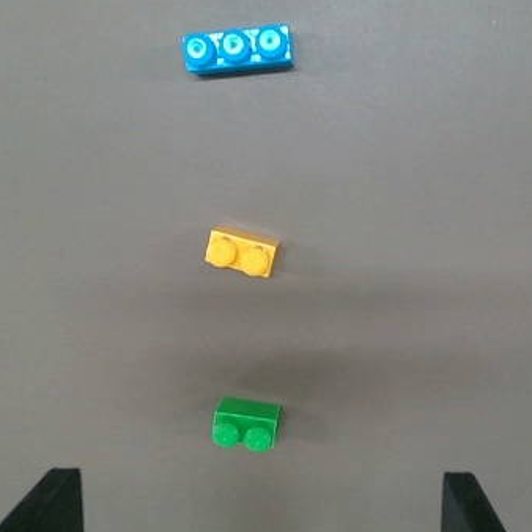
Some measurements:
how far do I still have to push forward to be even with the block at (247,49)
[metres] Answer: 0.388 metres.
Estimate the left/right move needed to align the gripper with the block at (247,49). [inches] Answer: Left: 1.5 inches.
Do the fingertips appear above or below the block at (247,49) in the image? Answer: Below.
